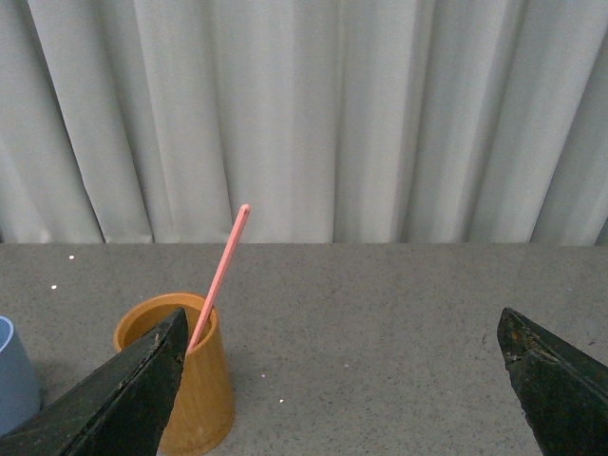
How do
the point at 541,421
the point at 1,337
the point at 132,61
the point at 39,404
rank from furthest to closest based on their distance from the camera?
the point at 132,61, the point at 39,404, the point at 1,337, the point at 541,421

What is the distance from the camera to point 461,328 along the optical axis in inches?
18.87

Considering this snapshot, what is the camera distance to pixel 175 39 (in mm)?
478

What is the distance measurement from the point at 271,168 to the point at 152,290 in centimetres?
25.4

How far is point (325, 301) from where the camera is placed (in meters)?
0.524

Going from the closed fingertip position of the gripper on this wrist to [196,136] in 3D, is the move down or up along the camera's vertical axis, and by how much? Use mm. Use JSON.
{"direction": "up", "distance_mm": 162}

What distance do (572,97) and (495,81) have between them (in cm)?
11.2

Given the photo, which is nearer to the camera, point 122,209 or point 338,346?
point 338,346

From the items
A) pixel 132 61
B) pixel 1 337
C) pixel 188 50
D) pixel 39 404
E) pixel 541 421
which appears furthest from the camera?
pixel 132 61

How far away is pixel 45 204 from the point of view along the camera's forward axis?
614 millimetres

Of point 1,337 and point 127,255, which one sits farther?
point 127,255

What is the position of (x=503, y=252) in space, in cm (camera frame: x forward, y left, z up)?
(63.2, -33.4, -3.3)

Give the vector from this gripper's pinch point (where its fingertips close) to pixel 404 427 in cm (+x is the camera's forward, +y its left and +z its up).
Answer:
(26.7, -8.9, -16.8)

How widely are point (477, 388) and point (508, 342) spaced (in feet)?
1.191

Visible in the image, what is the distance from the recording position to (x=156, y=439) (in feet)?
0.274

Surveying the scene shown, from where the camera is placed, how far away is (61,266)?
593mm

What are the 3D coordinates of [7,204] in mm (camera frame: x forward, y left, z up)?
(632, 502, 47)

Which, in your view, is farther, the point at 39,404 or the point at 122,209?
the point at 122,209

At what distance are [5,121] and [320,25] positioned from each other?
0.468 metres

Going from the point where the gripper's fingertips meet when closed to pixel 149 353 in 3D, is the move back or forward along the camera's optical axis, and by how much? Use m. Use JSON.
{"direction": "back", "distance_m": 0.021}

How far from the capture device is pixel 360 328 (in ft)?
1.572

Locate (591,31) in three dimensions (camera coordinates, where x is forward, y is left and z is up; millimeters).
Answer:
(491, -375, 263)

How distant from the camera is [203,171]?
579mm

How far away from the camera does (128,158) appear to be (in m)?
0.578

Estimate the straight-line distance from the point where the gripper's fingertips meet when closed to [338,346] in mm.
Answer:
374

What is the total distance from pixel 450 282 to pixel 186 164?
0.433m

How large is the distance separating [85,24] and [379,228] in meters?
0.515
